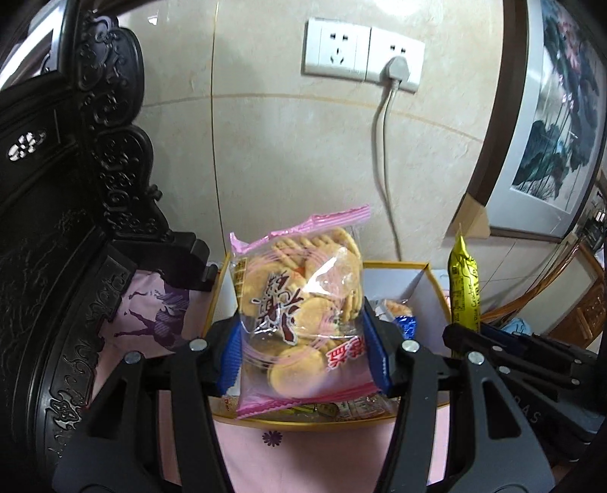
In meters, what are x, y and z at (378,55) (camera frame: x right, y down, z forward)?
(0.105, -0.258, 0.235)

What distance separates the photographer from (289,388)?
0.084 m

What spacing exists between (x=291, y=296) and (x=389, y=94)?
12.78 inches

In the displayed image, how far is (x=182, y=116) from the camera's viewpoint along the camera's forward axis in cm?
28.6

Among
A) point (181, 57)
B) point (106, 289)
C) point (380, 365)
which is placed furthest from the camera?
point (106, 289)

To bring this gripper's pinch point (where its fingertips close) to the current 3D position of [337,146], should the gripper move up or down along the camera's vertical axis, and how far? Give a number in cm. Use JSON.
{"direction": "up", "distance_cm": 18.0}

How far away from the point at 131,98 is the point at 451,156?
0.502 meters

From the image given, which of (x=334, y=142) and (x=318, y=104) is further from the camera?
(x=334, y=142)

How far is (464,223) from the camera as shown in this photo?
39.5 centimetres

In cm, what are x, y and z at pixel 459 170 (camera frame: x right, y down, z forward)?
(29.6, -13.5, 35.5)

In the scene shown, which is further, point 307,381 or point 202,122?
point 202,122

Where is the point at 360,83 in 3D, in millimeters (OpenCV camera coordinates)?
(82, -224, 270)

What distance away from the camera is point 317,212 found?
412mm

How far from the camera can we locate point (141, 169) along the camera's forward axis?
25.4cm

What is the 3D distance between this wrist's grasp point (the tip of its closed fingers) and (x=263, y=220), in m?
0.306

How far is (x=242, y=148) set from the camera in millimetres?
331

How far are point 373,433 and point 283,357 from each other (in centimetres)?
29.4

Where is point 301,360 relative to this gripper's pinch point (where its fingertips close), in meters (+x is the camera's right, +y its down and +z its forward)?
(0.000, 0.014, -0.042)

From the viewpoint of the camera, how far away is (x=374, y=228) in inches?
17.29

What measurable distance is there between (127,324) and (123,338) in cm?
3.2

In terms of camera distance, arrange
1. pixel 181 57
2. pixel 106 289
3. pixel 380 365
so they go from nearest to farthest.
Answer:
1. pixel 380 365
2. pixel 181 57
3. pixel 106 289

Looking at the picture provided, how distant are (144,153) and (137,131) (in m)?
0.032

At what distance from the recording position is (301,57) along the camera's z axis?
245 mm

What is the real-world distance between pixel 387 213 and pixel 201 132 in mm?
353

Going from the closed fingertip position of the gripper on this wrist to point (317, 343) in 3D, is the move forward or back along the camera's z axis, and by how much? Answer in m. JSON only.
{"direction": "back", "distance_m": 0.039}

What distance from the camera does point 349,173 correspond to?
1.197ft

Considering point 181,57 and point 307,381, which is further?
point 181,57
